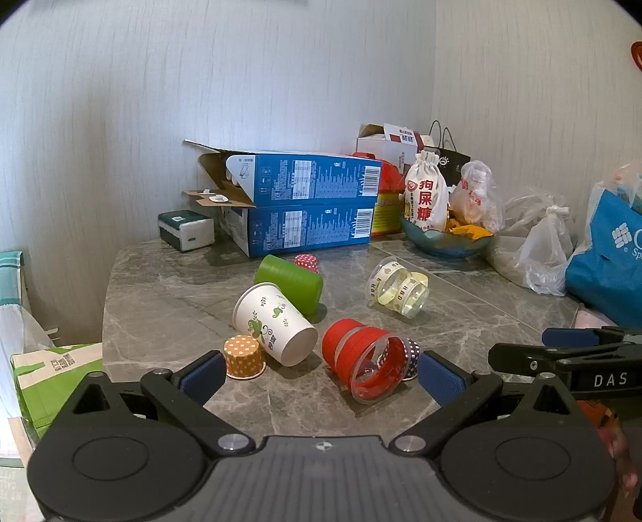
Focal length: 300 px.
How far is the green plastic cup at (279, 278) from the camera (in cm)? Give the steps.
Real size ≈ 8.9 cm
Edge pixels: (258, 268), (319, 298)
Size in the image = √((319 - 258)² + (298 - 268)²) = 68 px
Distance from the camera = focal length · real size / size in the image = 300 · 8.9 / 68 = 39.3 cm
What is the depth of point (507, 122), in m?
0.774
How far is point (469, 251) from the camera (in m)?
0.624
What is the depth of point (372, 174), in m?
0.648
